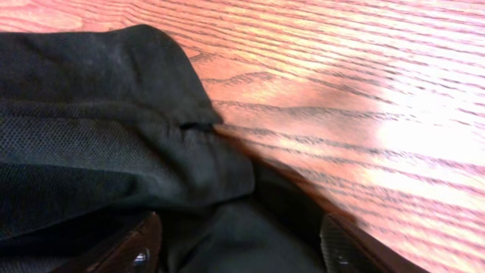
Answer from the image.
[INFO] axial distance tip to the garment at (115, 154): 0.057 m
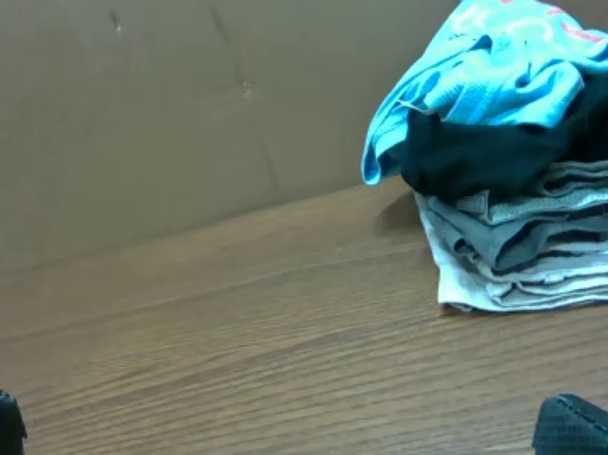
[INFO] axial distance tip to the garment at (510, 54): 0.306 m
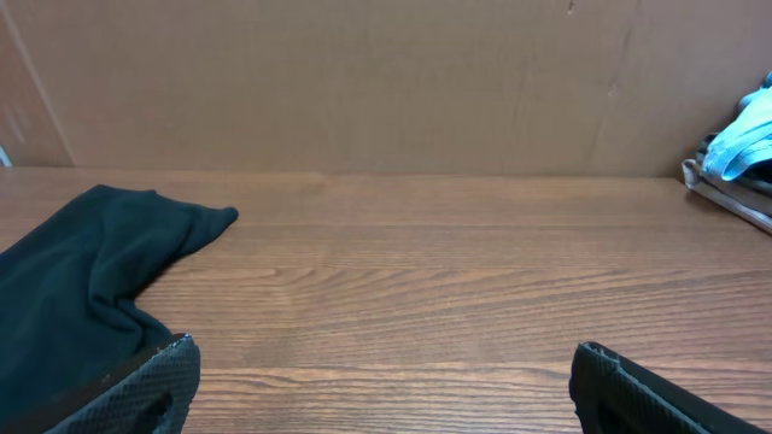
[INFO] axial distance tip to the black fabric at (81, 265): 0.233 m
